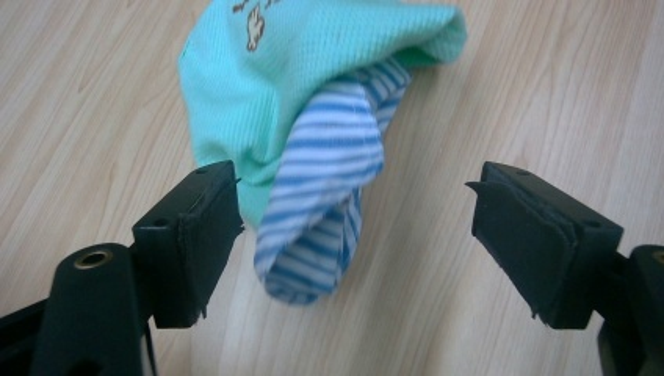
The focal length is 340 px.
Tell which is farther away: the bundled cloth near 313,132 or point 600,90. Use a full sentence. Comparing the bundled cloth near 313,132 with point 600,90, the object at greater depth is point 600,90.
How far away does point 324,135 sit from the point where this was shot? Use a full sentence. From the viewpoint of this photo, point 324,135 is 14 centimeters away.
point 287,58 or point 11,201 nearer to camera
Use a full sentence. Comparing point 287,58 and point 11,201, the smaller distance from the camera belongs to point 287,58.
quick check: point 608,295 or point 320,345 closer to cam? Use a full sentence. Looking at point 608,295 and point 320,345, what sits nearer the lens is point 608,295.
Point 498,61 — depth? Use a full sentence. The distance from the camera to point 498,61 is 19 centimeters.
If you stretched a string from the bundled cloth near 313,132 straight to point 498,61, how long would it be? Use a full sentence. The bundled cloth near 313,132 and point 498,61 sit about 12 centimeters from each other.
